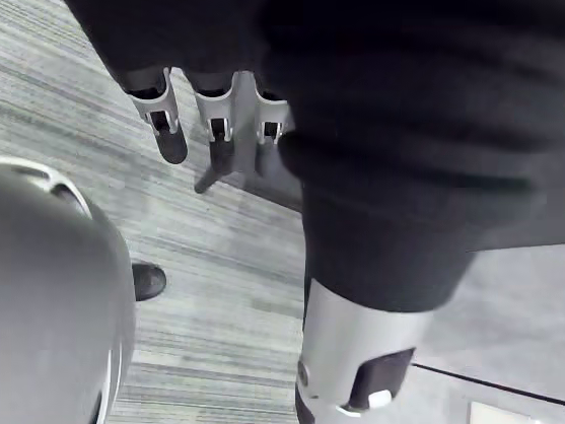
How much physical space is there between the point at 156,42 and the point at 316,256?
0.06 m

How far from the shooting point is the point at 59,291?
0.510 feet

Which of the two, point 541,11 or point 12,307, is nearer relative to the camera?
point 541,11

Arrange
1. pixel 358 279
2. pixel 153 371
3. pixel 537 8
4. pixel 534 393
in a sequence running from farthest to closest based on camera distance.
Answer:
1. pixel 153 371
2. pixel 534 393
3. pixel 358 279
4. pixel 537 8

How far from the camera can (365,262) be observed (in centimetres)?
6.1

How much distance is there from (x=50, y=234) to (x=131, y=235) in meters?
0.50

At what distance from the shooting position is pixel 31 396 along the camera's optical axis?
0.446 feet

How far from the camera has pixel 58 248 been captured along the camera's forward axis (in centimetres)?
13.1

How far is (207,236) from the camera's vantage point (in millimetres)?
652

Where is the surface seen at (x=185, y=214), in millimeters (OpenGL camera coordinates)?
(-202, -5, -632)

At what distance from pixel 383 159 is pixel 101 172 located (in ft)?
2.04

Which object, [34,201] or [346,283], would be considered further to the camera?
[34,201]

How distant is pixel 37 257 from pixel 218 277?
1.734ft

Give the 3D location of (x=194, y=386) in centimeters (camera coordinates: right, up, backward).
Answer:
(-17.5, -34.7, -60.7)

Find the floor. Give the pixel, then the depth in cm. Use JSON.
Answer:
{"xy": [49, 93], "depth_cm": 53.5}

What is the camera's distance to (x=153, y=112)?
0.377ft

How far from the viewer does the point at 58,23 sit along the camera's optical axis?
554mm

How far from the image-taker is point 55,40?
1.801 feet
